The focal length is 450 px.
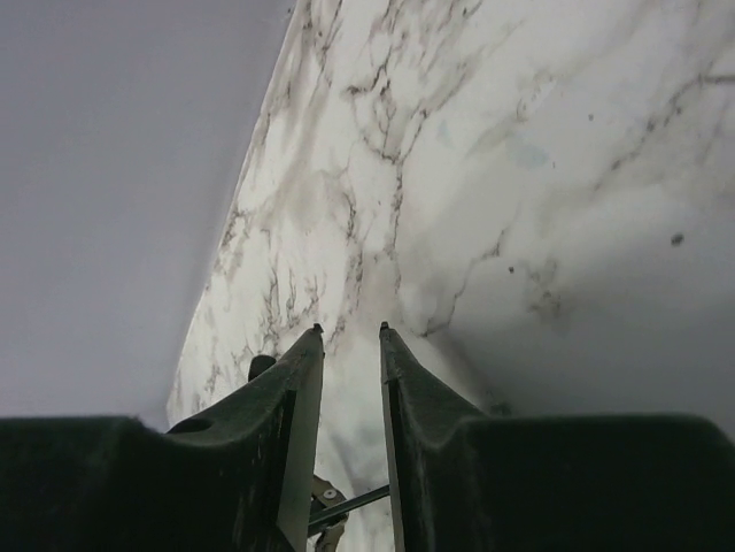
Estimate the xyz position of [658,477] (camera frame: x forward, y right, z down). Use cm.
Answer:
(3.1, 2.0, 1.4)

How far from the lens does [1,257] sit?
1.055 feet

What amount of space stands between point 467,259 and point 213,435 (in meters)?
0.087

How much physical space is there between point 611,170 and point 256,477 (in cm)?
8.7

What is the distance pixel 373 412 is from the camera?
0.190 metres

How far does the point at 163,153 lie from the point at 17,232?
123 mm

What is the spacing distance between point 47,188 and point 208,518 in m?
0.299

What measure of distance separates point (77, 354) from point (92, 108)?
1.372 ft

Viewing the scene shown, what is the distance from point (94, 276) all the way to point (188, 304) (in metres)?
0.130

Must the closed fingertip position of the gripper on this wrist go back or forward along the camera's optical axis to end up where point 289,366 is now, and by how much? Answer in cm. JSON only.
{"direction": "back", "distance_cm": 4.0}

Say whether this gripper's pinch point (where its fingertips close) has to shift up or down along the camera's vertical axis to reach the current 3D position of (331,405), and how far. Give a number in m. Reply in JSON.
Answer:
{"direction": "down", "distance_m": 0.044}

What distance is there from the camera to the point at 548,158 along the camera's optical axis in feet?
0.341

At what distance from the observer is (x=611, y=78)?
89 millimetres

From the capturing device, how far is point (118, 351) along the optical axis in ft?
1.904

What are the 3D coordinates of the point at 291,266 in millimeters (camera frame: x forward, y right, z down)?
(246, -43, -7)

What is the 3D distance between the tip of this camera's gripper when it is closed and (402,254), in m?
0.034

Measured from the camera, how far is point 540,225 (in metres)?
0.108

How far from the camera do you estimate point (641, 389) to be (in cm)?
9.3

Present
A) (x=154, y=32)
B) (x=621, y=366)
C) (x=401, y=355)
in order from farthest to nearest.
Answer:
(x=154, y=32) > (x=401, y=355) > (x=621, y=366)

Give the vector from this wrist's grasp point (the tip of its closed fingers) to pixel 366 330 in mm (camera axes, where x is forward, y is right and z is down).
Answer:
(36, 5, 2)

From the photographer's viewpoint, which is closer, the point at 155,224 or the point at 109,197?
the point at 109,197

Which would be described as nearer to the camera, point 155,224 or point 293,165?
point 293,165

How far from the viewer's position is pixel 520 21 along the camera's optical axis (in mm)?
105

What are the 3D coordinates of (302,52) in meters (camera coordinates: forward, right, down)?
(0.201, -0.031, -0.101)

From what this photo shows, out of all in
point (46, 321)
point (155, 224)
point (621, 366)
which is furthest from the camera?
point (46, 321)

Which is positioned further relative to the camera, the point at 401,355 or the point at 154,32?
the point at 154,32

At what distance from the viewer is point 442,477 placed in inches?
1.83
